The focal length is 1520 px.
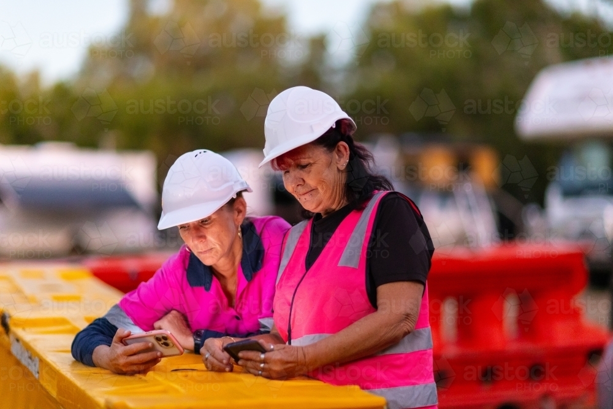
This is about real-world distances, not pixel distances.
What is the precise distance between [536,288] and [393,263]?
346 inches

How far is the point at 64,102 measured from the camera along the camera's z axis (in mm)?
56094

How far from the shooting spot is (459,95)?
72437mm

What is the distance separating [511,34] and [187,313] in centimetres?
6057

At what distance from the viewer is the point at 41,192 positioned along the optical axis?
1416 inches

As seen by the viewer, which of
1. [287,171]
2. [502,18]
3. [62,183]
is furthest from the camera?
[502,18]

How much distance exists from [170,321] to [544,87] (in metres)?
23.4

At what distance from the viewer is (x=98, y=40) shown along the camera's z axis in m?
40.1

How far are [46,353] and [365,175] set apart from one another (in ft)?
5.55

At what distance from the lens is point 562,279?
44.5 ft

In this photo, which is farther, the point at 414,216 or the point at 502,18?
the point at 502,18

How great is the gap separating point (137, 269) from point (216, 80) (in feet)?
211

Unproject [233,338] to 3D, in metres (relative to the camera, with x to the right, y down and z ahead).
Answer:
(-0.30, 0.55, 6.23)

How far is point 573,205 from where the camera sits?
1129 inches

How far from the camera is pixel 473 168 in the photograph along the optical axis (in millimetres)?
39219

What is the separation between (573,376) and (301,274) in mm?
8042

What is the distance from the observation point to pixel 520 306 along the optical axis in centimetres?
1390

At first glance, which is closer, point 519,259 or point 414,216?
point 414,216

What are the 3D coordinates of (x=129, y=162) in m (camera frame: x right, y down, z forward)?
(-4.97, -1.19, 42.66)

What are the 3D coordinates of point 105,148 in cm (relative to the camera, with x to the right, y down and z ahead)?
(-793, -220, 5991)

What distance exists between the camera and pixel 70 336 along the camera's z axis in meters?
7.21

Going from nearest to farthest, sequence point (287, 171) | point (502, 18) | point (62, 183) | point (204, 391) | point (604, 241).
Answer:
1. point (204, 391)
2. point (287, 171)
3. point (604, 241)
4. point (62, 183)
5. point (502, 18)

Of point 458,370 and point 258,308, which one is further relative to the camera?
point 458,370
